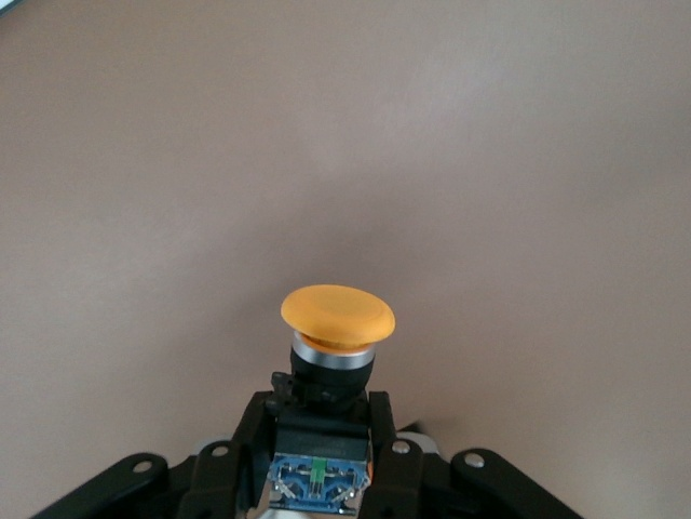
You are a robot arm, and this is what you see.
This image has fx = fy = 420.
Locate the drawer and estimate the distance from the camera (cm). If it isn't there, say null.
null
